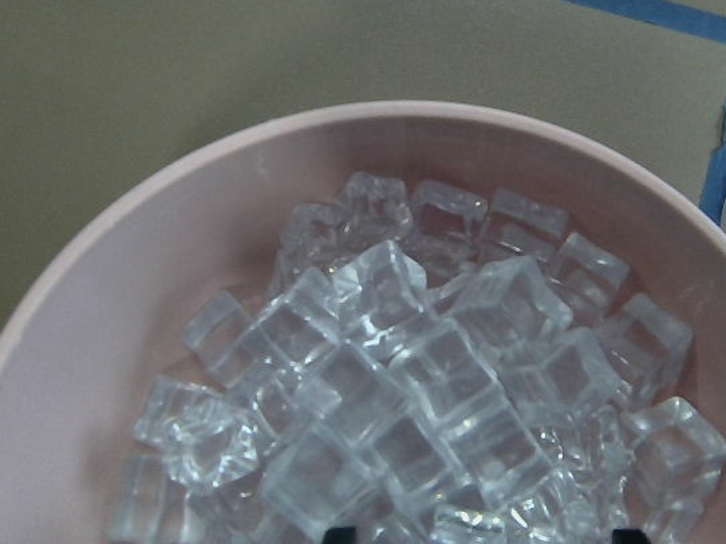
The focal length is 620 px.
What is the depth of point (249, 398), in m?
0.179
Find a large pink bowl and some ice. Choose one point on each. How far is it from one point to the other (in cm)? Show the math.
Large pink bowl: at (90, 335), depth ≈ 15.6 cm
Ice: at (647, 342), depth ≈ 17.8 cm
Offset in the image plane ≈ 14.8 cm
Depth offset = 17.8 - 15.6 = 2.2 cm
Distance = √(offset in the image plane² + depth offset²) = √(14.8² + 2.2²) = 15.0 cm
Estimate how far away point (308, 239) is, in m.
0.185
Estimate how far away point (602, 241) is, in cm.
17.5
